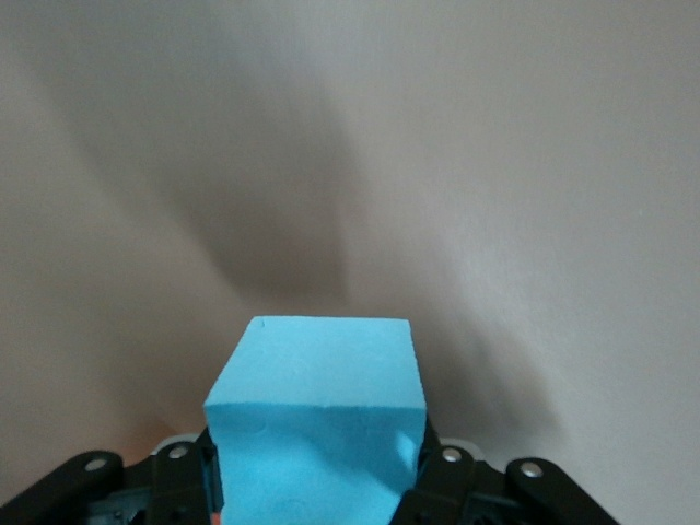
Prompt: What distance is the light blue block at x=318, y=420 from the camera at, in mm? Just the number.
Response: 112

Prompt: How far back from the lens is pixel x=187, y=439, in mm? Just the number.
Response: 122

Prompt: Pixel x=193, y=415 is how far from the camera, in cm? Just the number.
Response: 28.8

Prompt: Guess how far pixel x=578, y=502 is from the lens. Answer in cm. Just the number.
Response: 9.5

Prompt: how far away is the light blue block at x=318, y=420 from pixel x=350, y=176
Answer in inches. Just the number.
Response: 6.1

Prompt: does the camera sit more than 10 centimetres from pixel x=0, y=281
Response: Yes.

